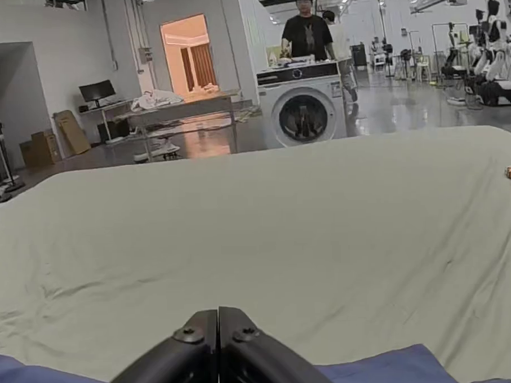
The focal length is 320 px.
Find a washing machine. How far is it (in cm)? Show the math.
Pixel: (302, 105)
Opposite edges: (261, 110), (342, 98)
Size in pixels = √((342 - 261)² + (110 - 98)²) = 82 px
Actual size ≈ 59.4 cm
Depth = focal length · actual size / size in pixels = 320 · 59.4 / 82 = 231.8 cm
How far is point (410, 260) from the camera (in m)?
0.425
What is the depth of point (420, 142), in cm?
92.6
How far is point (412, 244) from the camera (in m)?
0.463
